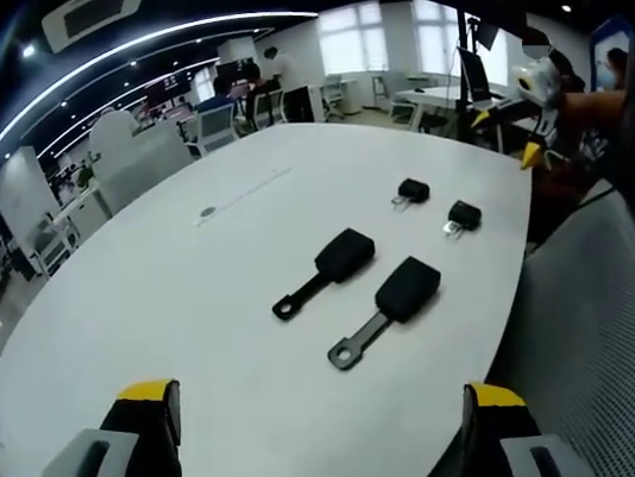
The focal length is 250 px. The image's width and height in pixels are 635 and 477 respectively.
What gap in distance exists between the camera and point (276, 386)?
0.219 m

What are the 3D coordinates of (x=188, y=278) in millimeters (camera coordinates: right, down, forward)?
(-206, 61, 362)

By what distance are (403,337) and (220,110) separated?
2.260m

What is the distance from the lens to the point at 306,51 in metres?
3.544

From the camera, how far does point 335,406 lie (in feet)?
0.641

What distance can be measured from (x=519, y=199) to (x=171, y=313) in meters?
0.664

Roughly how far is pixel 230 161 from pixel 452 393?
0.832 meters

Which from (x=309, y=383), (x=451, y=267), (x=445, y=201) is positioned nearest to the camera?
(x=309, y=383)

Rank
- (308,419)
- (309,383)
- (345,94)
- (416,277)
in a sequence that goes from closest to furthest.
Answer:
(308,419) < (309,383) < (416,277) < (345,94)

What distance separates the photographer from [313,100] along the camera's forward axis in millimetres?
2545

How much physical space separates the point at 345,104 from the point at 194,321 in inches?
173.56

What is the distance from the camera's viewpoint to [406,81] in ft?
10.611

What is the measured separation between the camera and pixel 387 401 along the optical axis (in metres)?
0.190

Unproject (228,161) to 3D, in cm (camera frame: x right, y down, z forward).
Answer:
(-29.3, -26.2, 77.9)

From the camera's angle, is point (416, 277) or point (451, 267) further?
point (451, 267)

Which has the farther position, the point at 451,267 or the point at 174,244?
the point at 174,244

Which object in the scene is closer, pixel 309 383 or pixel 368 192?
pixel 309 383

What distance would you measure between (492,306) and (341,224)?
256 millimetres

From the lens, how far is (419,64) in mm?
2975

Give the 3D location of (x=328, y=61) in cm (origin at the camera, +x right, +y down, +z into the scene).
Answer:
(19.3, -320.8, 373.0)

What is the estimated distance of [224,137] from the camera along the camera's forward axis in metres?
2.032

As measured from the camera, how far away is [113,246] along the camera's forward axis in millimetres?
512

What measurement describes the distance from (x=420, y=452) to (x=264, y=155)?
79.2 cm
